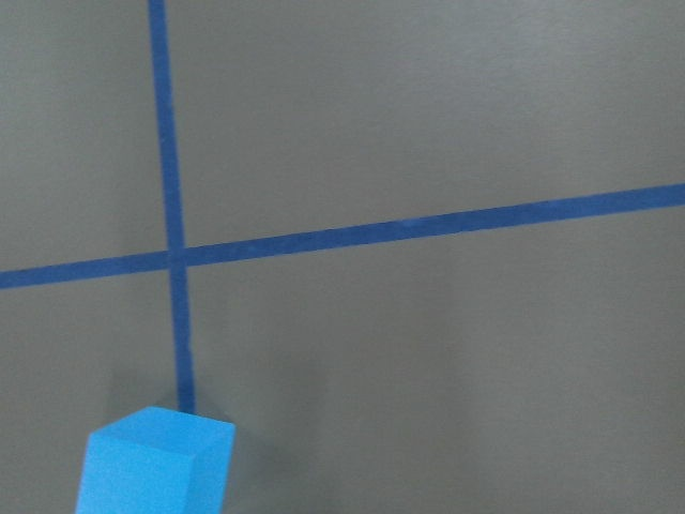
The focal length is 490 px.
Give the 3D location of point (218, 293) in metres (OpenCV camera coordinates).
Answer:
(-0.066, 0.021, 0.263)

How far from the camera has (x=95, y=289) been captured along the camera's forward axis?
0.903 ft

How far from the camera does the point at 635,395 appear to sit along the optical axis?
0.227 m

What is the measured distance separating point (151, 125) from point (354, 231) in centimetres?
12.8

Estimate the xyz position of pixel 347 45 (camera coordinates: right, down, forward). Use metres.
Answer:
(0.002, -0.108, 0.255)

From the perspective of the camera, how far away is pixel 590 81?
0.235 metres

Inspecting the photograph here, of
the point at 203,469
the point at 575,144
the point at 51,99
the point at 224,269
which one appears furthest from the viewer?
the point at 51,99

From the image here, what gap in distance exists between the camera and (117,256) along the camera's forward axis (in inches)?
10.77

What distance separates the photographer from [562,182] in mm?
235

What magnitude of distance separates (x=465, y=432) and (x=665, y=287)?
0.376 feet

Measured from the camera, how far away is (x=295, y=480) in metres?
0.253

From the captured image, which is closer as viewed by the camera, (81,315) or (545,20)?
(545,20)

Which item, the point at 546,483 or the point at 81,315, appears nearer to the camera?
the point at 546,483

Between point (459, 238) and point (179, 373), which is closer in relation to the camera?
point (459, 238)

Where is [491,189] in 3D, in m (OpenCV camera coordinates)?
(0.073, -0.032, 0.241)

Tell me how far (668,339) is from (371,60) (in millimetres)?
195

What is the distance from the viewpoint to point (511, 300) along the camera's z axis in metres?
0.238

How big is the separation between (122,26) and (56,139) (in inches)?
2.94

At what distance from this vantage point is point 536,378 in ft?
0.770

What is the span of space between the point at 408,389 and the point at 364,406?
0.94 inches

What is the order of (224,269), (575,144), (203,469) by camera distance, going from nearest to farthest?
(203,469), (575,144), (224,269)

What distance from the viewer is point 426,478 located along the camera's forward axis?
0.242 meters

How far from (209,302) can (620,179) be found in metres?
0.213
